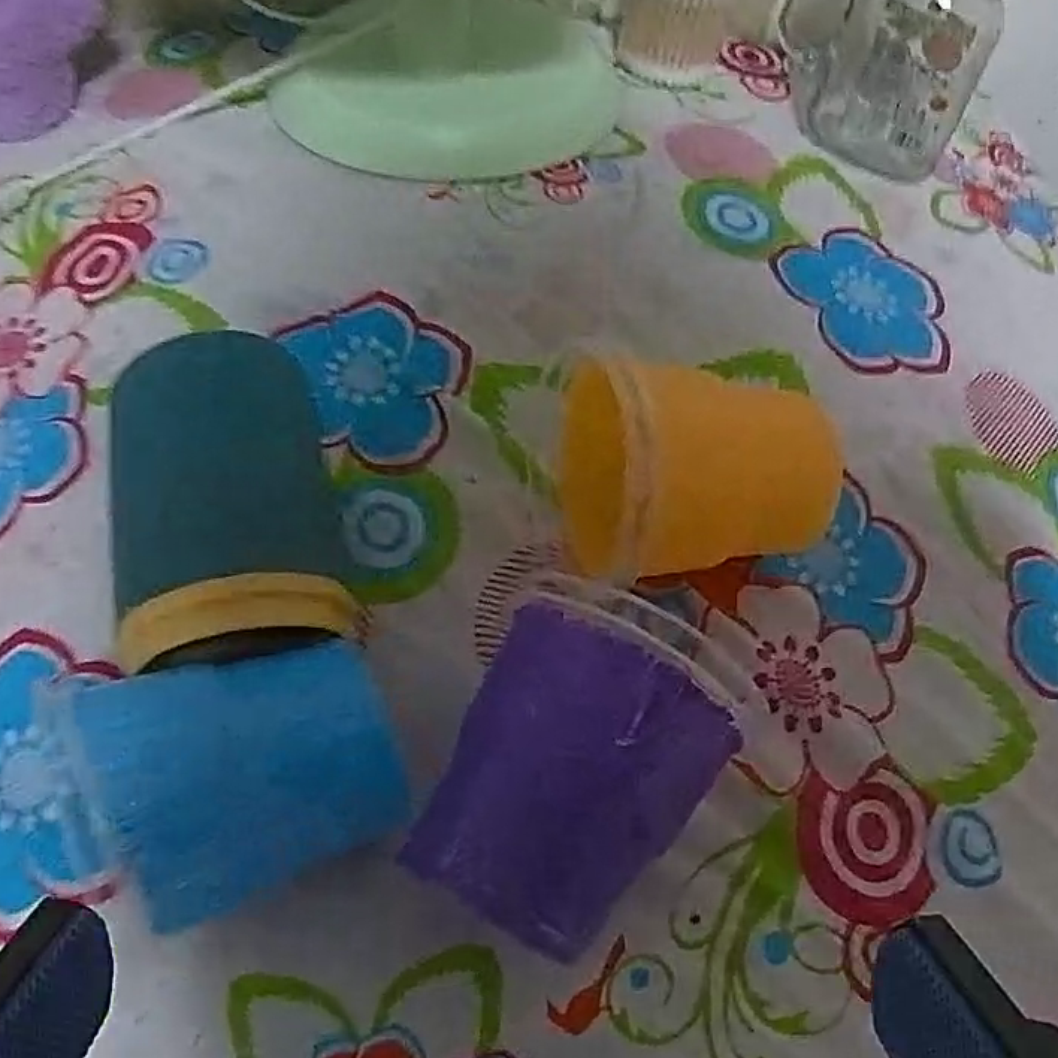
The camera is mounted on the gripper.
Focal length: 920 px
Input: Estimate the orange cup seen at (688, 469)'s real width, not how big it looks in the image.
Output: 5.7 centimeters wide.
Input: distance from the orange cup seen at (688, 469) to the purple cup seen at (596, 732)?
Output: 7.9 centimeters or so.
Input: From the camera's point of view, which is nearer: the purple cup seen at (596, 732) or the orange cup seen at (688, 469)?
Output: The purple cup is closer to the camera.
